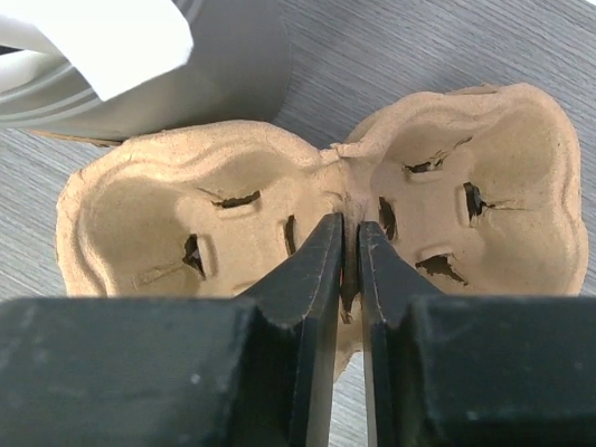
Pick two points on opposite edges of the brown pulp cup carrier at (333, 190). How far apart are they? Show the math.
Actual size ~ 19.4 cm
Edge pixels: (62, 192), (579, 189)
Apparent size = sqrt((579 - 62)**2 + (192 - 189)**2) = 517 px
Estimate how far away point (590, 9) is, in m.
0.254
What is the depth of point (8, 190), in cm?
24.3
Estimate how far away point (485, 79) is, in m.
0.250
